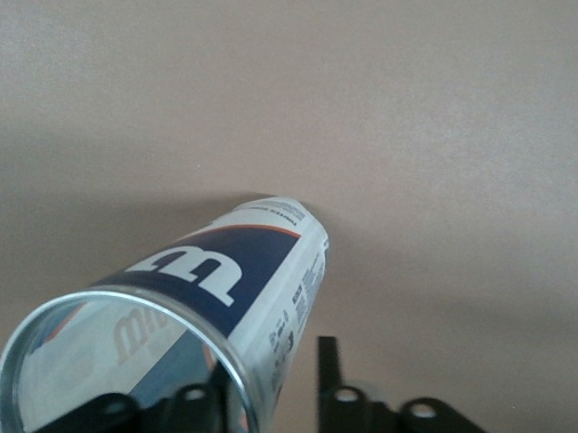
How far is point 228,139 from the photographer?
315 mm

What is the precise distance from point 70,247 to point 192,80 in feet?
0.479

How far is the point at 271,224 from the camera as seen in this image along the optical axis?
0.227 m

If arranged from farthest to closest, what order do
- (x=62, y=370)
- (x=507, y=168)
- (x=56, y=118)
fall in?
(x=507, y=168)
(x=56, y=118)
(x=62, y=370)

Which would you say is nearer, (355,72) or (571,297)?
(355,72)

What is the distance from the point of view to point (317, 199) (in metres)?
0.326

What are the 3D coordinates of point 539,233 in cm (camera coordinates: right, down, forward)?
(20.0, 1.4, 34.3)

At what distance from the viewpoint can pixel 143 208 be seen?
0.319 meters

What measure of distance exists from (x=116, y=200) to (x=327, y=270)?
161mm

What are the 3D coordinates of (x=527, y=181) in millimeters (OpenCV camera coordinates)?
(185, -28, 335)

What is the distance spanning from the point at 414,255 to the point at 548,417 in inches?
7.62

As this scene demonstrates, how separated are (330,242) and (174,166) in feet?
0.411

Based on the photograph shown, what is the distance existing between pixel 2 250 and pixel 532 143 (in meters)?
0.396

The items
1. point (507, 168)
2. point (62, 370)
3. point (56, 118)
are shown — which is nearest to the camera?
point (62, 370)

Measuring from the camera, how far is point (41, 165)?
30.9 cm

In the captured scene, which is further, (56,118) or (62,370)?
(56,118)

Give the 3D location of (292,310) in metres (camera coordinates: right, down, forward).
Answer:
(0.001, 0.036, 0.169)

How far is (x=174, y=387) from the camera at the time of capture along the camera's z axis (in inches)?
7.40

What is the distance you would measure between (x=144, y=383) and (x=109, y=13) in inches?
9.45

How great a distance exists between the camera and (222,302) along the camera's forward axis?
132 mm

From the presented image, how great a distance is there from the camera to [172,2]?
298 mm

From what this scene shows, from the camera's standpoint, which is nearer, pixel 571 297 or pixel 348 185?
pixel 348 185

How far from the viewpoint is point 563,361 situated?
0.362 m
